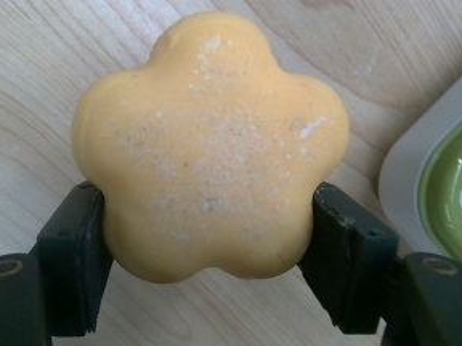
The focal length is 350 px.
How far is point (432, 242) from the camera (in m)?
0.119
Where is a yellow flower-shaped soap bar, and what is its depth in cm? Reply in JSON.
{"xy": [210, 148], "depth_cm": 7.2}
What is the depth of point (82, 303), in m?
0.071
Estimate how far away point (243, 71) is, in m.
0.071
